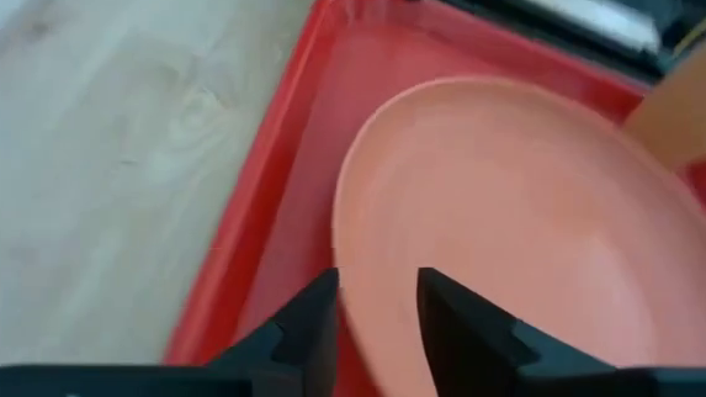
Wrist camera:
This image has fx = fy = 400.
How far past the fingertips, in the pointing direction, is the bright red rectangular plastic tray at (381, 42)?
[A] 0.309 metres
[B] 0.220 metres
B
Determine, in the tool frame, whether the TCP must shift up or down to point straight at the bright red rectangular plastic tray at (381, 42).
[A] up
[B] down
A
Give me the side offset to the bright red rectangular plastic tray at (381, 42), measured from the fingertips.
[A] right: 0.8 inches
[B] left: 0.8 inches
A
